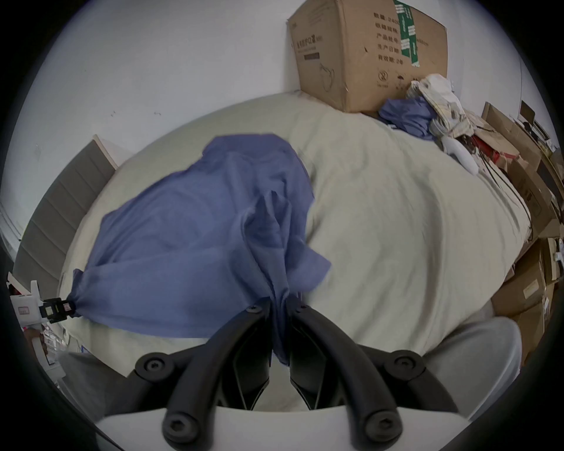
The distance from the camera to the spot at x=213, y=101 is 78.6 centimeters.
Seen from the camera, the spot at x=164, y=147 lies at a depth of 59.3 centimeters.
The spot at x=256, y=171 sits 26.1 centimeters from the camera.
